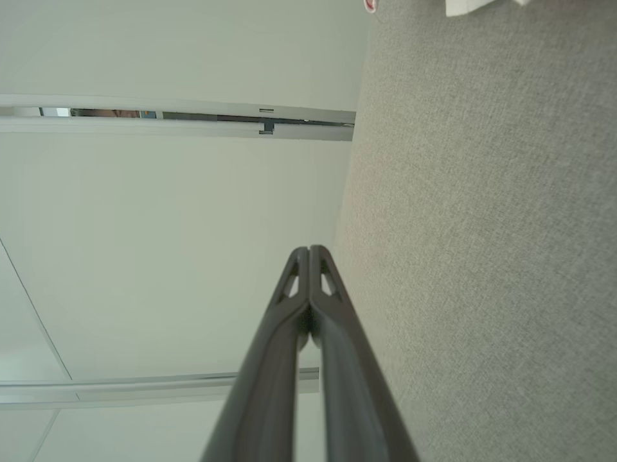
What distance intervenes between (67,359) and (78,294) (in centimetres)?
31.8

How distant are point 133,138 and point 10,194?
0.361m

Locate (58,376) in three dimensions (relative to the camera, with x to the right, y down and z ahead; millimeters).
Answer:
(-914, 537, 1110)

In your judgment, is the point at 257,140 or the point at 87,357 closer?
the point at 257,140

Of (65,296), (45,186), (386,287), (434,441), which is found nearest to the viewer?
(434,441)

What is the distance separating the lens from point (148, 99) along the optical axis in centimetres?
74.5

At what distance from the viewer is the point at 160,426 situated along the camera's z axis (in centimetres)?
105.8

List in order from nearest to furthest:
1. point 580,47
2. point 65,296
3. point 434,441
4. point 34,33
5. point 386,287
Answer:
point 580,47 < point 434,441 < point 386,287 < point 34,33 < point 65,296

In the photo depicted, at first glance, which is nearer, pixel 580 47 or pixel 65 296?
pixel 580 47

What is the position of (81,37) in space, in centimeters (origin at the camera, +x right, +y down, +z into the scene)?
(-49.4, -42.2, 65.5)

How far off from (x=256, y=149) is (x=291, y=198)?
0.562 ft

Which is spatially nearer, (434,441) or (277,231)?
(434,441)

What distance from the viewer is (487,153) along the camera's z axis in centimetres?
19.1

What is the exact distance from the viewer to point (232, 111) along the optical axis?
30.79 inches

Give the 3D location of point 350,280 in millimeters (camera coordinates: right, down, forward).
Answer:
(58, 68, 440)

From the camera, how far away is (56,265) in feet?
2.936

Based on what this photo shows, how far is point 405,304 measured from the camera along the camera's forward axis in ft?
0.929

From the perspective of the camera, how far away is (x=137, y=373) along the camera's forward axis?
1169mm

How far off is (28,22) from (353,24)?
2.290 feet

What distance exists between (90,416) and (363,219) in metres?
1.252

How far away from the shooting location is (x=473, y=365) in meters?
0.206

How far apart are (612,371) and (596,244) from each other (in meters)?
0.054

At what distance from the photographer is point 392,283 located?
308 mm
